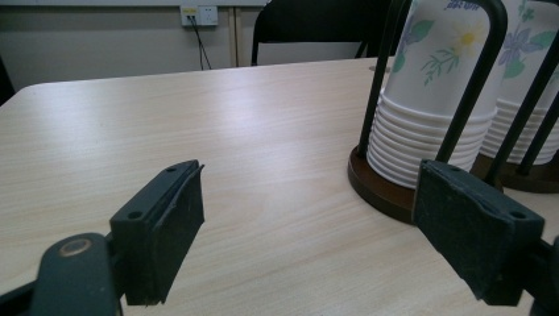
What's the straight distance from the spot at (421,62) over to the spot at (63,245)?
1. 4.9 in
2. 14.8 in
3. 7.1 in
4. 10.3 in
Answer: 3
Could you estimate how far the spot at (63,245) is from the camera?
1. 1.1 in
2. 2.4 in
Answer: 2
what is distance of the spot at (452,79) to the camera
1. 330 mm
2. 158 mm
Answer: 2
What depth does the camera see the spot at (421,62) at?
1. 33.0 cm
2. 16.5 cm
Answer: 2
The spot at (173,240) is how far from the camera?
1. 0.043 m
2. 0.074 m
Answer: 2
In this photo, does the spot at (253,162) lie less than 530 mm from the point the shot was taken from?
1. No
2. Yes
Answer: 2
